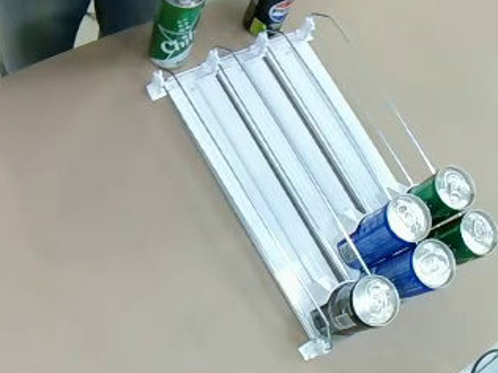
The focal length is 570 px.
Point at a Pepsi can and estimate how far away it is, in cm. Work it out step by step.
Location: (421, 269)
Edge pixels: (407, 251), (428, 291)
Apparent size = √((428 - 407)² + (291 - 251)²) = 45 px
Physical size ≈ 4.6 cm
Distance = focal length · physical size / apparent size = 570 · 4.6 / 45 = 58.3 cm
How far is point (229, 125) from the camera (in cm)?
68.6
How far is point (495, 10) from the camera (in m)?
0.907
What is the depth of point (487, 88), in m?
0.846
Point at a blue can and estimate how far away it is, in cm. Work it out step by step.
Location: (390, 230)
Edge pixels: (372, 213), (397, 252)
Apparent size = √((397 - 372)² + (252 - 213)²) = 46 px
Physical size ≈ 4.8 cm
Distance = focal length · physical size / apparent size = 570 · 4.8 / 46 = 59.5 cm
